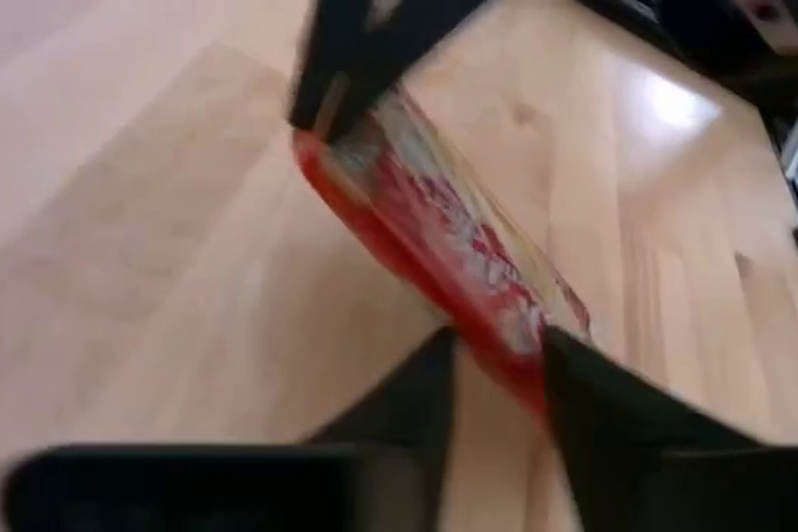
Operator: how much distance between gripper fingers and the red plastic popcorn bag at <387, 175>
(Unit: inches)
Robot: 1.9 inches in a straight line.
